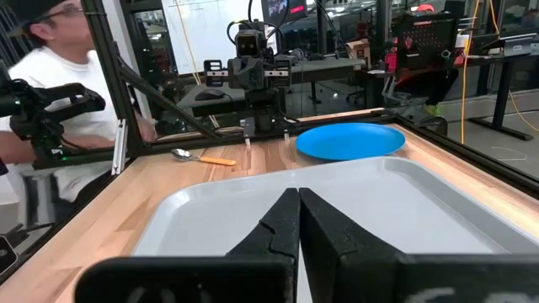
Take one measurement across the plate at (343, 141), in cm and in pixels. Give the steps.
Actual span ≈ 23.6 cm
Opposite edges: (296, 141), (404, 141)
Apparent span = 404 - 296 = 108 px
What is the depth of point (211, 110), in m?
1.07
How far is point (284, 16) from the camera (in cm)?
117.7
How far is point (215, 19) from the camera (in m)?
2.87
